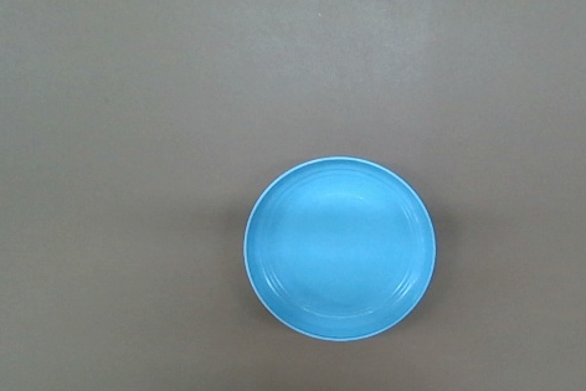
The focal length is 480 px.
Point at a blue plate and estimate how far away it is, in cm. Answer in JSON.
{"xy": [339, 236], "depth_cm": 51.1}
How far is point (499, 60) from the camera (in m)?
0.472
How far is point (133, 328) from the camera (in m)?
0.541
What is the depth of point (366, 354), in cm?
55.1
